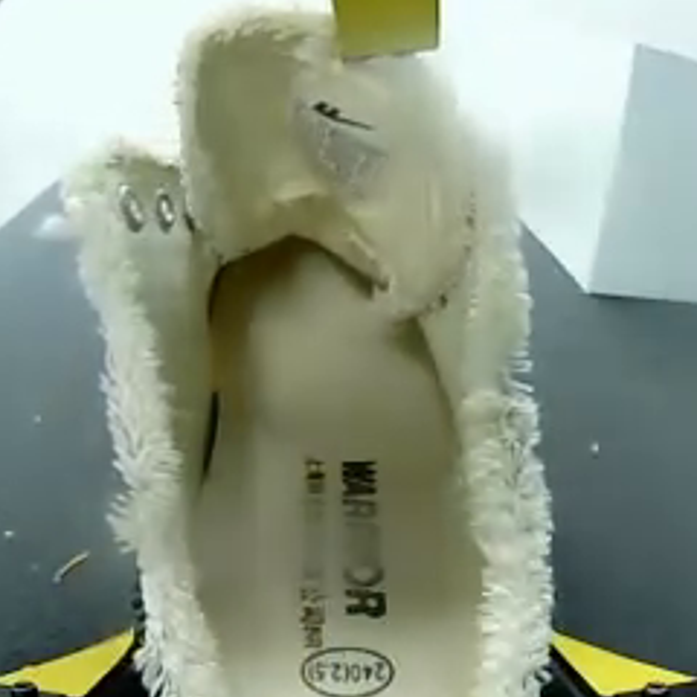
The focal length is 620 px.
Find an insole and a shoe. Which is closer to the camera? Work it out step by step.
Insole: at (332, 541), depth ≈ 13.2 cm
Shoe: at (306, 286), depth ≈ 15.3 cm
Comparison: 13.2 < 15.3
Closer to the camera: insole
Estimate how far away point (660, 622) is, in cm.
14.5
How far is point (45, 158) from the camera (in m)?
1.293
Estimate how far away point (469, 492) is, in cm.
10.4
